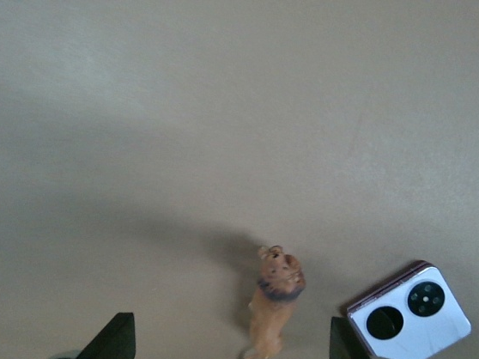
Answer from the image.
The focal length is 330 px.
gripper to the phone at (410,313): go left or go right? right
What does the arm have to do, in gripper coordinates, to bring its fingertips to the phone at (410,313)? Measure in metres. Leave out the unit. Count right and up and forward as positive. 0.14, -0.04, 0.12
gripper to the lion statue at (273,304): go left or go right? right
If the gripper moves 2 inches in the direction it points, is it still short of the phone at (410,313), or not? yes
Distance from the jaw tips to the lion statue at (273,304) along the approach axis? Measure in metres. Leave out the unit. 0.07
